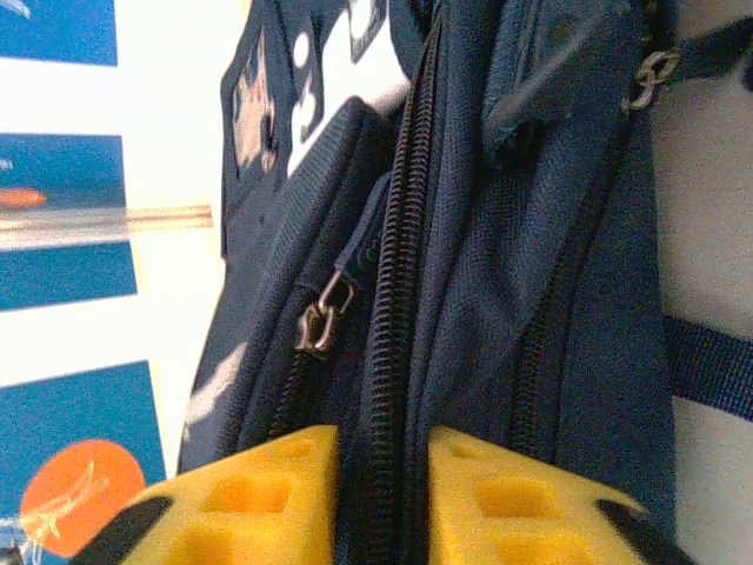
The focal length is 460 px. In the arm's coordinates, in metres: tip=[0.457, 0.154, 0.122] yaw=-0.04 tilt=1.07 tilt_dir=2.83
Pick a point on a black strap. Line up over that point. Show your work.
Black strap: pixel (710, 361)
Going straight down, the gripper lands at: (475, 418)
Error right in the image ≈ 0.014 m
Error up in the image ≈ 0.005 m
Image right, in the arm's axes = (cos(yaw), sin(yaw)) = (cos(-0.04), sin(-0.04)) = (0.999, -0.040)
Image up, in the arm's axes = (-sin(yaw), cos(yaw)) = (0.040, 0.999)
Move = error right × image right + error up × image up = 0.014 × (0.999, -0.040) + 0.005 × (0.040, 0.999) = (0.014, 0.004) m
Goal = tip + move = (0.457, 0.154) + (0.014, 0.004) = (0.471, 0.158) m
Length of the move = √(0.014² + 0.004²) = 0.015 m
Lined up already (within 0.02 m)? 0.015 < 0.02, so yes
